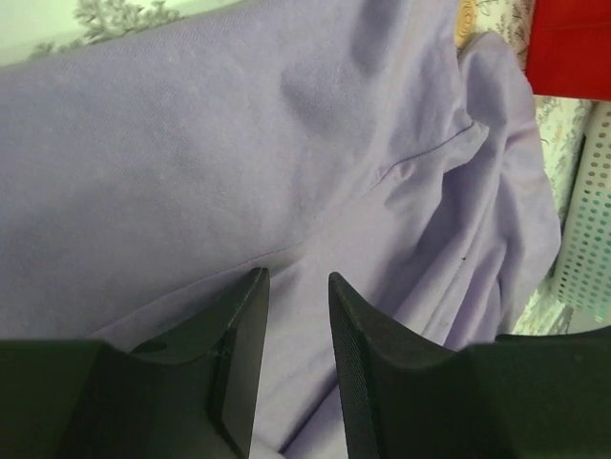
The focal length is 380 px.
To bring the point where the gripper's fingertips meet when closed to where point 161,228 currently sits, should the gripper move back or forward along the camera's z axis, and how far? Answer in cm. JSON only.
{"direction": "back", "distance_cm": 3.2}

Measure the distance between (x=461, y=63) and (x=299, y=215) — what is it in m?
0.129

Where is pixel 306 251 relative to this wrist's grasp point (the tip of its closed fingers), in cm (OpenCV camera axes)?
(0.5, -1.0, 1.5)

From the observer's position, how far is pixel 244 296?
4.32 inches

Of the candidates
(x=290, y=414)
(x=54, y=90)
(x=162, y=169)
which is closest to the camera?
(x=54, y=90)

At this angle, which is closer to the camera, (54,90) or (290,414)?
(54,90)

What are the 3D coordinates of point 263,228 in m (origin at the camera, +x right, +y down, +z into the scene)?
(-0.013, -0.002, 0.143)

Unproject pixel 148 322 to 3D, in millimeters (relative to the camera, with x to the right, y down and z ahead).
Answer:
(-50, 30, 124)

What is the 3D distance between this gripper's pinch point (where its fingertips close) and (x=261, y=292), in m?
0.024

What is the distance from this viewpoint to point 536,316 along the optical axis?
1.766 feet

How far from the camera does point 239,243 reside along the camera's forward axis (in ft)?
0.453

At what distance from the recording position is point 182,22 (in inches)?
4.02

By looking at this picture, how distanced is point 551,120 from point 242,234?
33.1 cm

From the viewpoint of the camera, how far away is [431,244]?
233mm

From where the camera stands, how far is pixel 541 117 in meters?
0.315

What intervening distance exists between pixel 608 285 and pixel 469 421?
559mm

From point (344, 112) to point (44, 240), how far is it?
0.113m

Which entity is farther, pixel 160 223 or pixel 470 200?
pixel 470 200

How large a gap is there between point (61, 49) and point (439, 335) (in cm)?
25.9

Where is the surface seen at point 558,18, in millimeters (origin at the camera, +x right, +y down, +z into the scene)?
(166, -137, 236)

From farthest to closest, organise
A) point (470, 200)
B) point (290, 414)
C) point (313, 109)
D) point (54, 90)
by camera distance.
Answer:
1. point (470, 200)
2. point (290, 414)
3. point (313, 109)
4. point (54, 90)

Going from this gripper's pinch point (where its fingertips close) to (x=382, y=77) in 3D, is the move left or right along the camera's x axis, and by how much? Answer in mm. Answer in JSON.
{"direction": "right", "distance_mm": 37}

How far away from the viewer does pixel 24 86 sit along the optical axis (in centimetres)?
8.3

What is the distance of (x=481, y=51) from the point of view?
0.206m

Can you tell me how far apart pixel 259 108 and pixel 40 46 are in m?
0.064

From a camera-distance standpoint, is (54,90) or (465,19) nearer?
(54,90)

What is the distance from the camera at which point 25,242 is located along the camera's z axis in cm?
9.5
